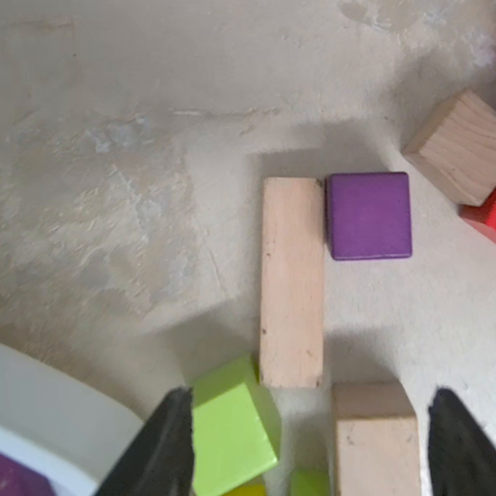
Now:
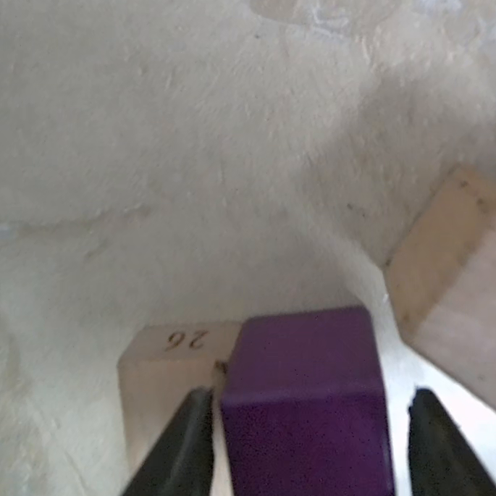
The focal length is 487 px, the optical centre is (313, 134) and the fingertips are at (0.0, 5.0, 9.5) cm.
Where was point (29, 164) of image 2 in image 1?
[216, 80]
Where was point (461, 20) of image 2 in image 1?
[446, 30]
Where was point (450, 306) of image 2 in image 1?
[439, 134]
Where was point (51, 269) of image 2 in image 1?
[219, 139]
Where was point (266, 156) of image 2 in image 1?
[344, 87]
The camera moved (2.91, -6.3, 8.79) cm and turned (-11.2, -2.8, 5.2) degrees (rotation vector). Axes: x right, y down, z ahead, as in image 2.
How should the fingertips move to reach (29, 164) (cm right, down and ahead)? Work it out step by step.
In image 1: (216, 80)
Lens distortion: small
Without the rotation = (216, 80) rotated by (11.2, 2.8, -5.2) degrees = (228, -10)
Shift in x = 228 − 29 = 199 px
Pixels from centre = 228 − 313 = -85 px
Depth = (focal length × move right − pixels from centre × move ahead) ÷ shift = (487 × 2.91 − (-85) × 8.79) ÷ 199 = (1417.17 − (-747.15)) ÷ 199 = 2164.32 ÷ 199 = 10.9 cm
Right of the camera = (x − centre x) × depth ÷ focal length = (29 − 313) × 10.9 ÷ 487 = -6.4 cm
Down from the camera = (y − centre y) × depth ÷ focal length = (164 − 134) × 10.9 ÷ 487 = 0.7 cm
Offset = (right, down, depth) − fingertips = (-6.4, 0.7, 10.9) − (0.0, 5.0, 9.5) = (-6.4, -4.3, 1.4) cm
Would closing now pinch that exact spot? no
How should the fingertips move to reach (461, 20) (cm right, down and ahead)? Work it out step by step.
In image 1: (446, 30)
Lens distortion: small
Without the rotation = (446, 30) rotated by (11.2, 2.8, -5.2) degrees = (467, -92)
Shift in y = -92 − 20 = -112 px
Pixels from centre = -92 − 134 = -226 px
Depth = (focal length × move down − pixels from centre × move ahead) ÷ shift = (487 × (-6.3) − (-226) × 8.79) ÷ (-112) = (-3068.1 − (-1986.54)) ÷ (-112) = -1081.56 ÷ (-112) = 9.7 cm
Right of the camera ≈ 3.0 cm
Down from the camera ≈ -2.1 cm
Offset = (right, down, depth) − fingertips = (3.0, -2.1, 9.7) − (0.0, 5.0, 9.5) = (3.0, -7.1, 0.2) cm
Would closing now pinch that exact spot? no
